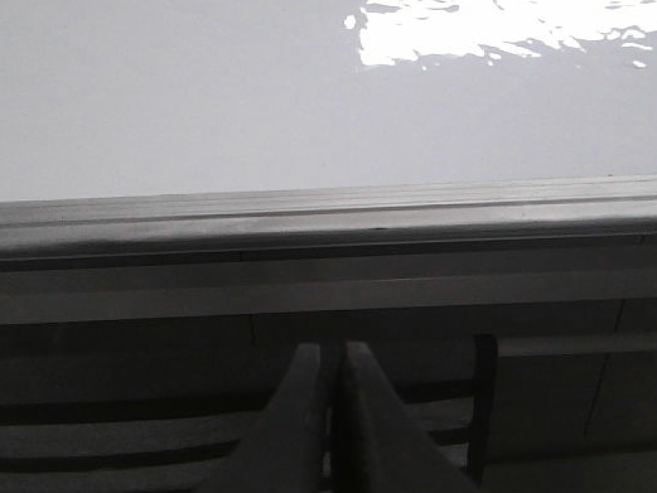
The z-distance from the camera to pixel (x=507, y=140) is 24.4 cm.
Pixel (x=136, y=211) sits 23.7 cm from the camera.
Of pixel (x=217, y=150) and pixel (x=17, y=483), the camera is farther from pixel (x=17, y=483).
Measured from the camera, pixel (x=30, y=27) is 25.4 cm away.
